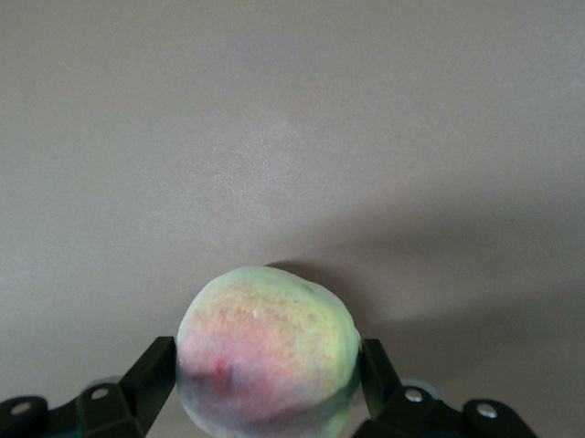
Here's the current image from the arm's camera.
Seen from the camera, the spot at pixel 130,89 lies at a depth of 19.4cm.
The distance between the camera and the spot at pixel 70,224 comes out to 20.2cm.
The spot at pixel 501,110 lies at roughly 16.4cm from the camera.
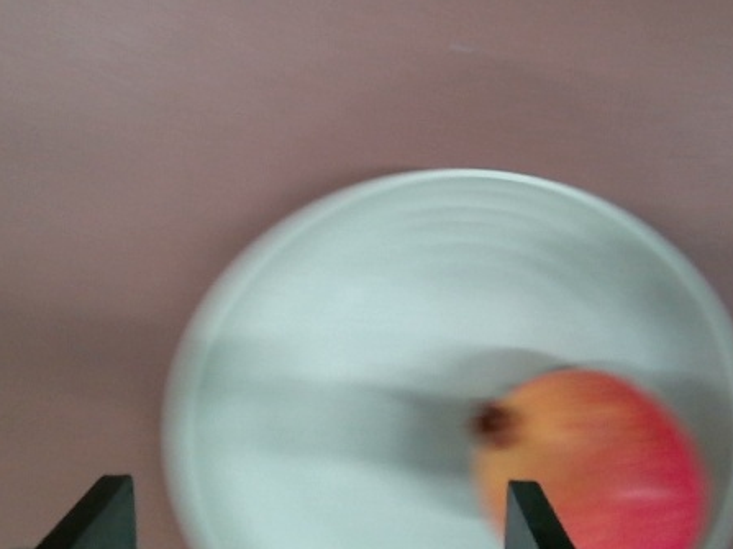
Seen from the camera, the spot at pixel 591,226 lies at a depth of 24.7cm.
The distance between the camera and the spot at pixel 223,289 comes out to 27.3cm.
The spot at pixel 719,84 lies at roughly 24.7cm from the camera.
